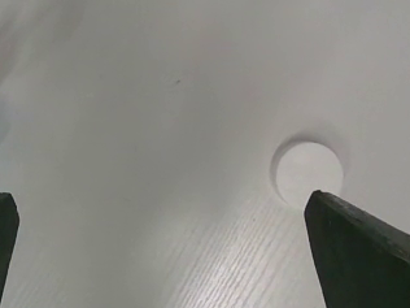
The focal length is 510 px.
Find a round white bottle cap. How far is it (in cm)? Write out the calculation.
Position in the image: (308, 168)
Endpoints: (271, 184), (338, 156)
Apparent size = √((338 - 271)² + (184 - 156)²) = 73 px
Actual size ≈ 4.1 cm
Depth = focal length × actual size / apparent size = 510 × 4.1 / 73 = 28.6 cm
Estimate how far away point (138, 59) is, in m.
0.296
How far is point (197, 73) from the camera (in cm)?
29.5
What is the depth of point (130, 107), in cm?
29.6
